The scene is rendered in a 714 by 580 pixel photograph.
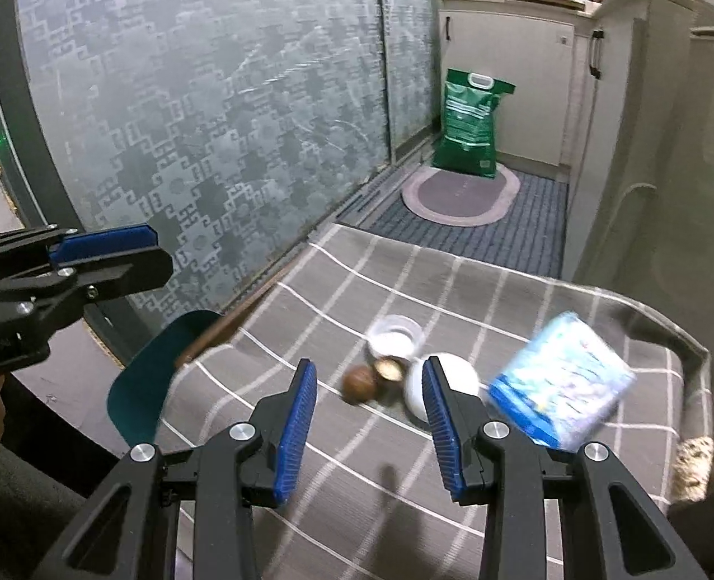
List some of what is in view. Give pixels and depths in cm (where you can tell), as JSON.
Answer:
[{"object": "white lid", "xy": [454, 377]}, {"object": "small white cup", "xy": [395, 337], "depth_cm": 20.8}, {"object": "grey checked tablecloth", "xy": [369, 515], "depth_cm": 12.0}, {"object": "blue tissue pack", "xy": [560, 380], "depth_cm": 14.5}]

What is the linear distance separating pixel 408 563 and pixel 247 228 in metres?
0.655

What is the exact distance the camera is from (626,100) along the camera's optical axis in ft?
1.021

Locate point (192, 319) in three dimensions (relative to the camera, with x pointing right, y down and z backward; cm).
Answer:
(-24.7, 4.5, -47.3)

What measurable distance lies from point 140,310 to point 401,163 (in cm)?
98.6

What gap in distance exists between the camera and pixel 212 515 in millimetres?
51

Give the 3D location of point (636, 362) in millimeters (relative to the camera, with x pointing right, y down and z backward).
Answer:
(170, 47, -155)

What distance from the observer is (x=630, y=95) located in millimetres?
300

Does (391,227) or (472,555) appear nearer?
(472,555)

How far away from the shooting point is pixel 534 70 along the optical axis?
3.167 feet

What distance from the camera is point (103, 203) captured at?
38.4cm

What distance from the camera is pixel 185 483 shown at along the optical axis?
0.208 feet

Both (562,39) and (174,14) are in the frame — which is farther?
(562,39)

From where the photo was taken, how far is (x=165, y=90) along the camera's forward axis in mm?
396

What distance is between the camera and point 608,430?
0.136 metres

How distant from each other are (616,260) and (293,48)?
0.731m

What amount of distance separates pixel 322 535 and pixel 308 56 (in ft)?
2.592
